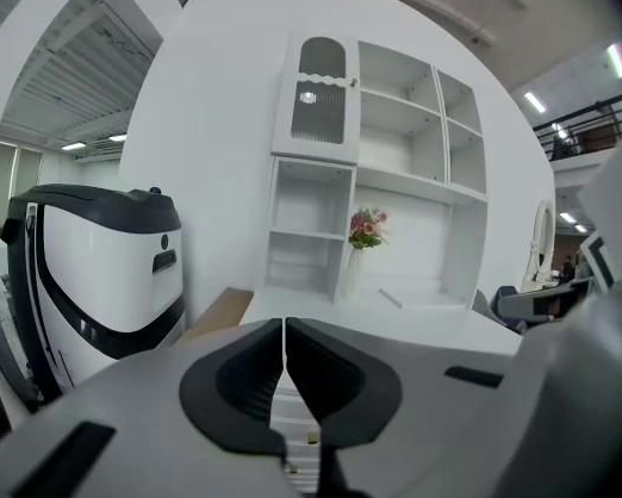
- Quick one: the spot at pixel (117,210) or the spot at pixel (378,122), which is farther out from the camera? Answer in JSON.
- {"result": "spot at pixel (378,122)"}
- Tell me how far into the scene the spot at pixel (302,180) sits, measured from the camera. In centimeters, please. A rough figure will do. Answer in JSON.
- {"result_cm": 81}
- For the log: distance between the spot at pixel (150,148) and the spot at pixel (378,122), in centimeters? A rough figure will do. Answer in JSON.
- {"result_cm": 125}
- From the camera, how far is the spot at pixel (331,186), in centimeters? A rough figure will do. Answer in JSON.
- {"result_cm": 83}
- Find the distance between the spot at pixel (150,148) and the camera. In centimeters, please. A rough figure will do. Answer in JSON.
- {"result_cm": 70}
- What's the range from the camera to the spot at pixel (154,124), in centimeters? A rough figure will do. Answer in JSON.
- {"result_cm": 68}
- Range to the spot at pixel (321,179), in centimeters? A rough figure will do. Answer in JSON.
- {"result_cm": 76}
